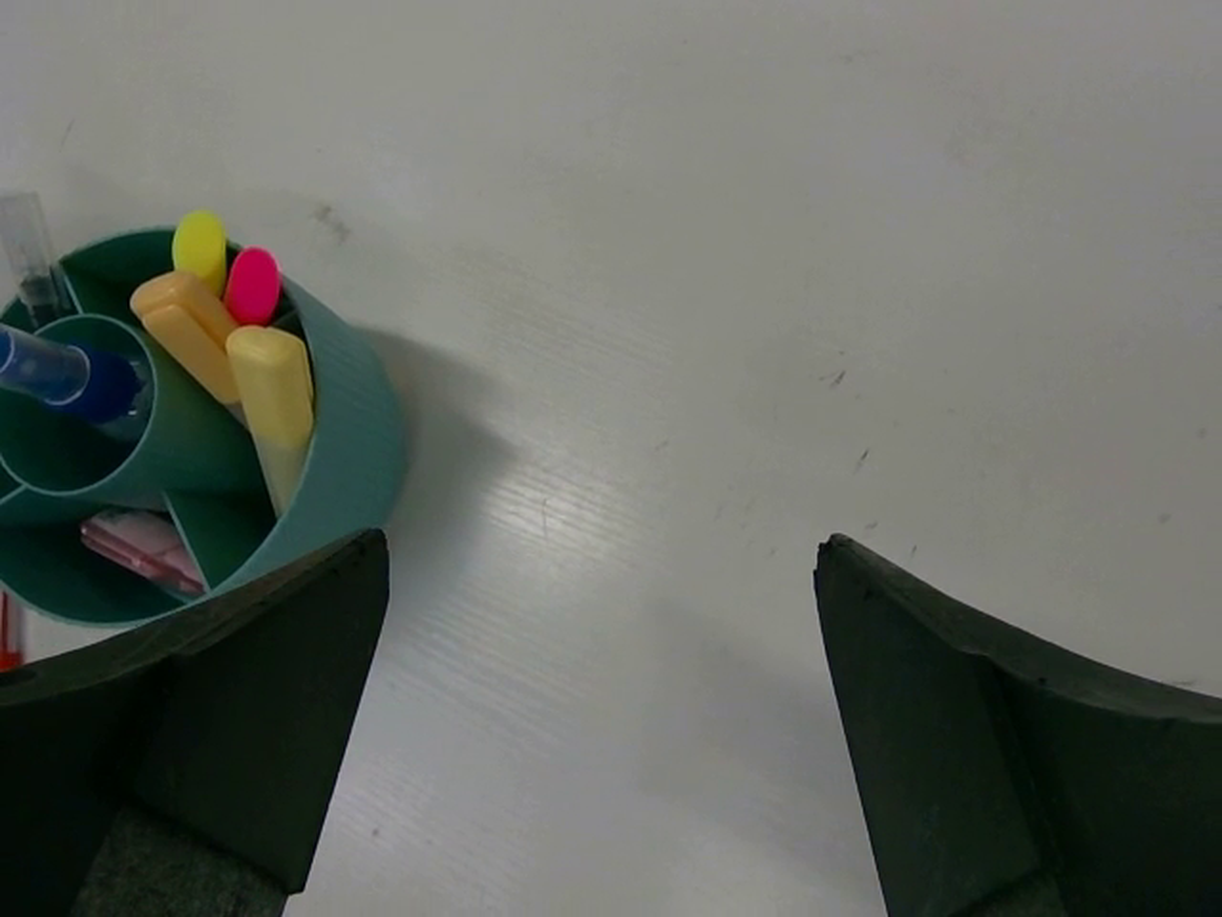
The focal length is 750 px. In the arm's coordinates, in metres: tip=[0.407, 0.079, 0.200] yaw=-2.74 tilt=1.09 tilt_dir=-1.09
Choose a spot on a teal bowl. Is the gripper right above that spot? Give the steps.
Teal bowl: pixel (354, 440)
Going straight down, the gripper lands at: (673, 584)
Gap right in the picture ~ -0.117 m
Gap up in the picture ~ 0.051 m
Picture right, in the arm's axes = (cos(yaw), sin(yaw)) = (cos(-2.74), sin(-2.74)) = (-0.920, -0.391)
Picture up, in the arm's axes = (-sin(yaw), cos(yaw)) = (0.391, -0.920)
Move = gap right * picture right + gap up * picture up = -0.117 * (-0.920, -0.391) + 0.051 * (0.391, -0.920) = (0.128, -0.001) m
Goal = tip + move = (0.407, 0.079) + (0.128, -0.001) = (0.535, 0.078) m
Length of the move = sqrt(0.128**2 + (-0.001)**2) = 0.128 m
Lined up (within 0.02 m)? 0.128 >= 0.02, so no
